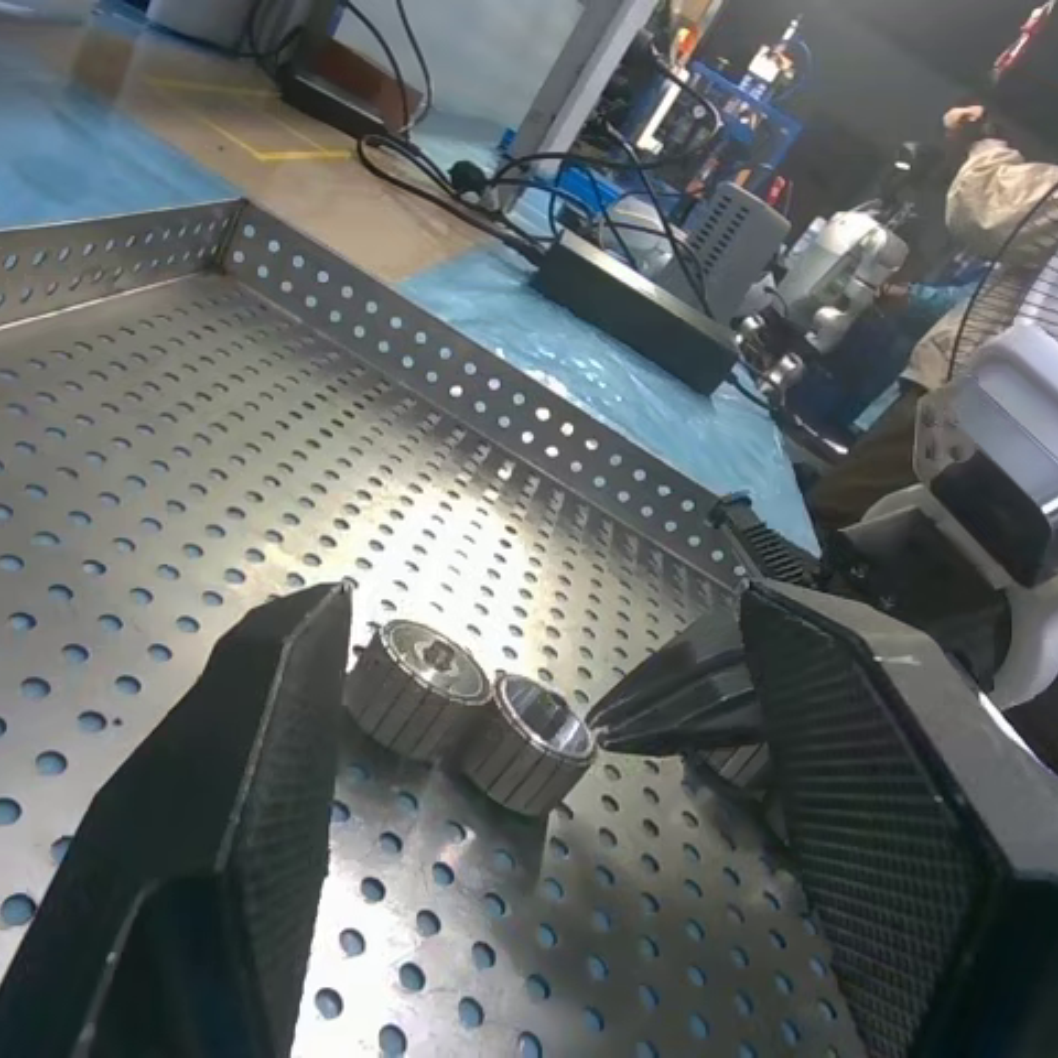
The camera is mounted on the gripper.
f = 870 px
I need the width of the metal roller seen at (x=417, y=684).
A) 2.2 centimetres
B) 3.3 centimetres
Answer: B
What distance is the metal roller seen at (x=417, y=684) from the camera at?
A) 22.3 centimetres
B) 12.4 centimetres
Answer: A
